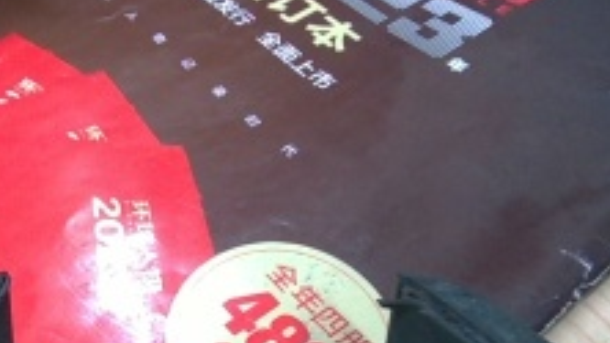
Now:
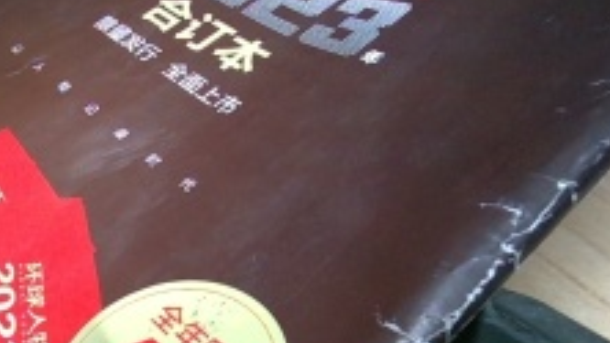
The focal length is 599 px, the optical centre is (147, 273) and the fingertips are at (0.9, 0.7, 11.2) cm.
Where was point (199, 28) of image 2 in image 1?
[291, 2]
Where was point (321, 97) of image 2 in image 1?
[412, 91]
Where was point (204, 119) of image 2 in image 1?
[300, 90]
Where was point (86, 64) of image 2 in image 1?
[180, 20]
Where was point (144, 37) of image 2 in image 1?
[237, 2]
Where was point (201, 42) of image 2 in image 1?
[294, 16]
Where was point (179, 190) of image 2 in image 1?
[282, 155]
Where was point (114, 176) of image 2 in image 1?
[214, 131]
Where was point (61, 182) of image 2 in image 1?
[162, 130]
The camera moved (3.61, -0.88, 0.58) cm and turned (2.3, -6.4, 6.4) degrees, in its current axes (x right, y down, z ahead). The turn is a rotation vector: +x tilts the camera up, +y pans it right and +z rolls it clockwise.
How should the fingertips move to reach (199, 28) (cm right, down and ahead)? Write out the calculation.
In image 1: (291, 2)
Lens distortion: small
Without the rotation = (291, 2) rotated by (-2.3, 6.4, -6.4) degrees = (330, 4)
Shift in x = 330 - 199 = 131 px
Pixels from centre = 330 - 147 = 183 px
Depth = (focal length * move right - pixels from centre * move ahead) / shift = (599 * 3.61 - 183 * 0.58) / 131 = (2162.39 - 106.14) / 131 = 2056.25 / 131 = 15.7 cm
Right of the camera = (x - centre x) * depth / focal length = (199 - 147) * 15.7 / 599 = 1.4 cm
Down from the camera = (y - centre y) * depth / focal length = (28 - 273) * 15.7 / 599 = -6.4 cm
From the fingertips = (right, down, depth) - fingertips = (1.4, -6.4, 15.7) - (0.9, 0.7, 11.2) = (0.5, -7.1, 4.5) cm
Would closing now pinch that exact spot? no
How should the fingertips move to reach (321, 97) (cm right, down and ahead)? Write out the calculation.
In image 1: (412, 91)
Lens distortion: small
Without the rotation = (412, 91) rotated by (-2.3, 6.4, -6.4) degrees = (470, 74)
Shift in x = 470 - 321 = 149 px
Pixels from centre = 470 - 147 = 323 px
Depth = (focal length * move right - pixels from centre * move ahead) / shift = (599 * 3.61 - 323 * 0.58) / 149 = (2162.39 - 187.34) / 149 = 1975.05 / 149 = 13.3 cm
Right of the camera = (x - centre x) * depth / focal length = (321 - 147) * 13.3 / 599 = 3.9 cm
Down from the camera = (y - centre y) * depth / focal length = (97 - 273) * 13.3 / 599 = -3.9 cm
From the fingertips = (right, down, depth) - fingertips = (3.9, -3.9, 13.3) - (0.9, 0.7, 11.2) = (3.0, -4.6, 2.1) cm
Would closing now pinch that exact spot? no
